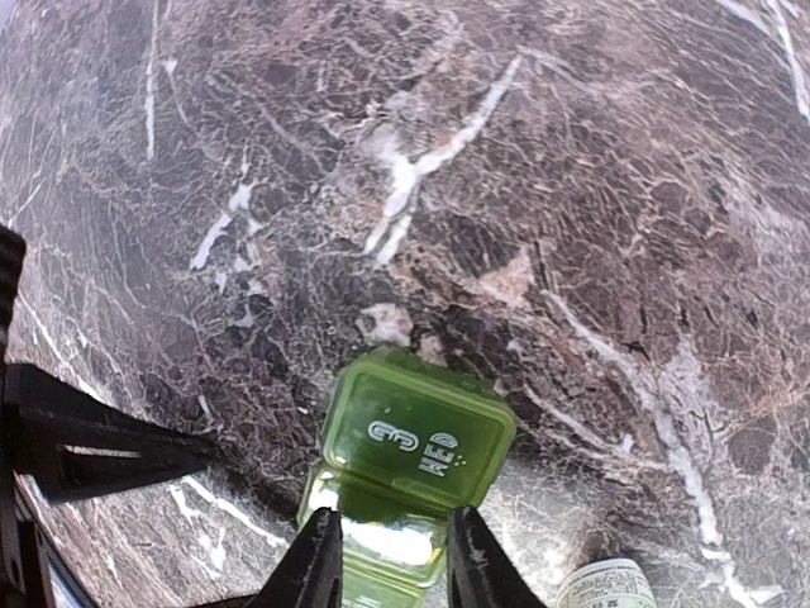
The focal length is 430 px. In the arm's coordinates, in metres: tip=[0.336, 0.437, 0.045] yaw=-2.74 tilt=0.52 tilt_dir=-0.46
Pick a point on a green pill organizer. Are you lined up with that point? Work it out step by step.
Green pill organizer: at (418, 431)
Spot straight below the gripper: (397, 521)
Offset right in the image ≈ 0.005 m
Offset up in the image ≈ 0.024 m
Image right, in the arm's axes = (cos(yaw), sin(yaw)) = (cos(-2.74), sin(-2.74)) = (-0.920, -0.391)
Image up, in the arm's axes = (-sin(yaw), cos(yaw)) = (0.391, -0.920)
Move = offset right * image right + offset up * image up = 0.005 * (-0.920, -0.391) + 0.024 * (0.391, -0.920) = (0.005, -0.024) m
Goal = tip + move = (0.336, 0.437) + (0.005, -0.024) = (0.341, 0.413) m
Distance to move = sqrt(0.005^2 + (-0.024)^2) = 0.025 m
Lined up (within 0.02 m)? 0.025 >= 0.02, so no
